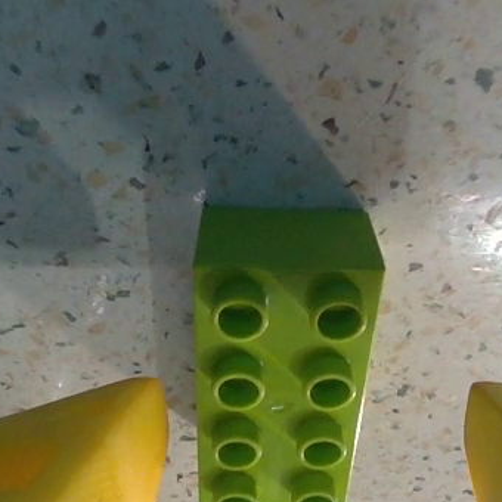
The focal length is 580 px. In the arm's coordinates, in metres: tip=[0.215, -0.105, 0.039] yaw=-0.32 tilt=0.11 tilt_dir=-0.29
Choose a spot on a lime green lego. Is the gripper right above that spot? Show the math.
Lime green lego: pixel (288, 281)
Where the gripper would land: (310, 377)
Error right in the image ~ -0.003 m
Error up in the image ~ 0.019 m
Image right, in the arm's axes = (cos(yaw), sin(yaw)) = (cos(-0.32), sin(-0.32)) = (0.949, -0.315)
Image up, in the arm's axes = (-sin(yaw), cos(yaw)) = (0.315, 0.949)
Move = error right * image right + error up * image up = -0.003 * (0.949, -0.315) + 0.019 * (0.315, 0.949) = (0.003, 0.019) m
Goal = tip + move = (0.215, -0.105) + (0.003, 0.019) = (0.218, -0.086) m
Distance to move = sqrt(0.003**2 + 0.019**2) = 0.019 m
Lined up (within 0.02 m)? 0.019 < 0.02, so yes
